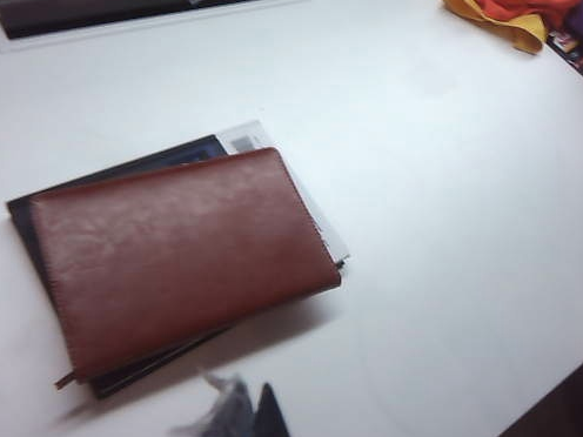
the black book at (141,163) to the red book at (181,251) straight line: 10.8 centimeters
the red book at (181,251) tip-to-tip length: 22.0 centimeters
